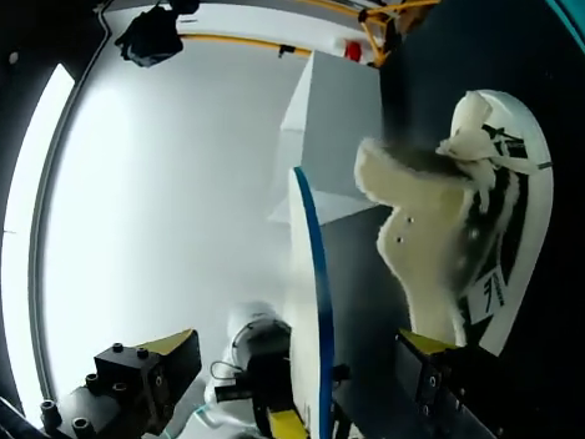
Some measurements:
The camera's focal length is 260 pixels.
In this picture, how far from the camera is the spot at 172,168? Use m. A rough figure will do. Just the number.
1.5

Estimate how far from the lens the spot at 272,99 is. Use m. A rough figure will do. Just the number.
1.7

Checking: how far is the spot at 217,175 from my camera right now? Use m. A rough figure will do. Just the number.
1.6

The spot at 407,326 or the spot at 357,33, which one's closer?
spot at 407,326

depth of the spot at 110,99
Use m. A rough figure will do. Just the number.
1.5

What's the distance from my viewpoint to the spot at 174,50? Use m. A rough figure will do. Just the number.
1.1

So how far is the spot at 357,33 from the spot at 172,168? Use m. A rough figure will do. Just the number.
1.8

